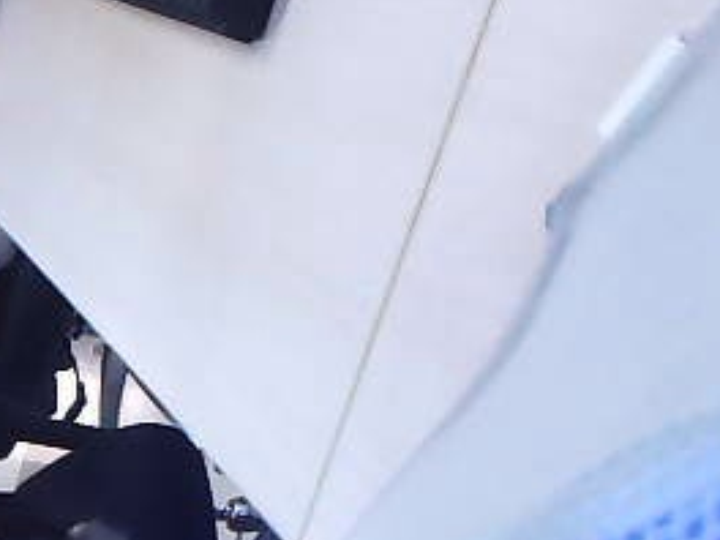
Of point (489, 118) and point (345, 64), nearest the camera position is point (489, 118).
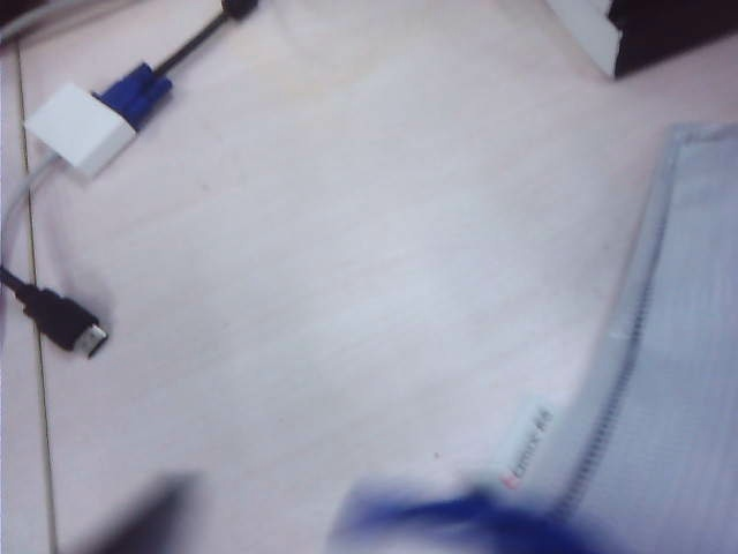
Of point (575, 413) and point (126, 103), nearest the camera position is point (575, 413).
